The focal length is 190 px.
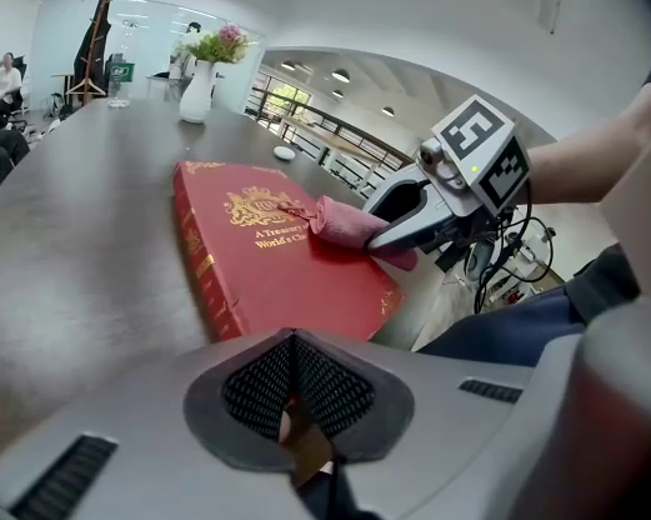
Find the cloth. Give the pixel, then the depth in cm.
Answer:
(344,221), 19.3 cm

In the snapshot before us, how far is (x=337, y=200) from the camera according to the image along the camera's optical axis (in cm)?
45.0

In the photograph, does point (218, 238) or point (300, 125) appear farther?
point (300, 125)

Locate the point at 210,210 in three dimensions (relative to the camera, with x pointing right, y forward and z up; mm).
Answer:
(-107, 151, 45)

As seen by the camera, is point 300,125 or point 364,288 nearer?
point 364,288

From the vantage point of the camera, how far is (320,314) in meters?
0.138

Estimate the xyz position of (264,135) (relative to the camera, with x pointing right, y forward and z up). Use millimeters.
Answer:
(-235, 629, 498)

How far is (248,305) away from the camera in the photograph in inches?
4.49

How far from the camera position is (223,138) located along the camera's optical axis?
1.393ft

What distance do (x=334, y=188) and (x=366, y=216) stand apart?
1.104ft

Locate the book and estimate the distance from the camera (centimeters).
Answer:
(263, 260), 14.7 centimeters

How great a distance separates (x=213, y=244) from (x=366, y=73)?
226.91 inches

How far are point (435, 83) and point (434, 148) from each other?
5625 mm

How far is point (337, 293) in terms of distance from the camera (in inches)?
6.35

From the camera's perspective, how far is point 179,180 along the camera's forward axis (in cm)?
16.3

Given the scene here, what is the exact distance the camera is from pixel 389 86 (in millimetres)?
3576

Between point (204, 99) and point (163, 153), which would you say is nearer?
point (163, 153)

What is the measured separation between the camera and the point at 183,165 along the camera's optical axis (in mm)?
169

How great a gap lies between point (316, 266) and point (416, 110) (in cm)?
585.8
